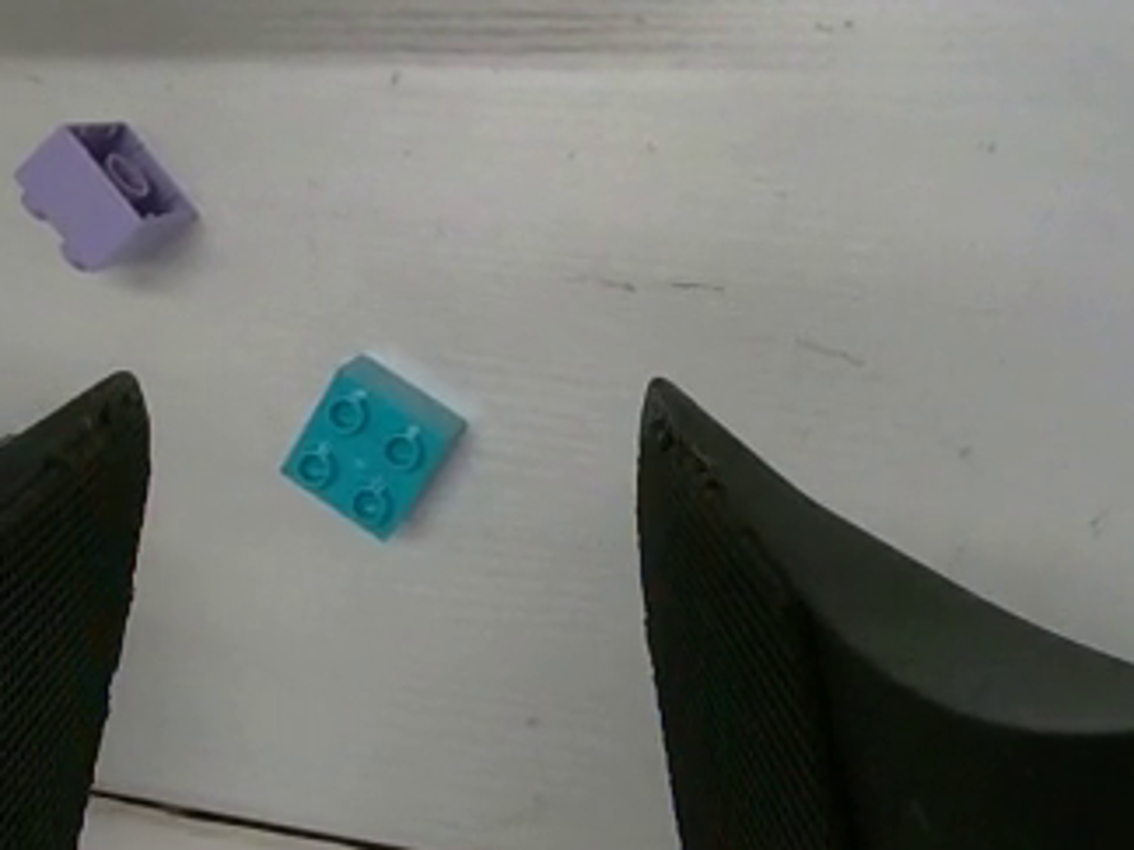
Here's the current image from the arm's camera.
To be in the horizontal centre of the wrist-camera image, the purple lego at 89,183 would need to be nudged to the right.
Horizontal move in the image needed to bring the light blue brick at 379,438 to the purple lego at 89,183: left.
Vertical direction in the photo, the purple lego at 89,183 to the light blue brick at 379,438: down.
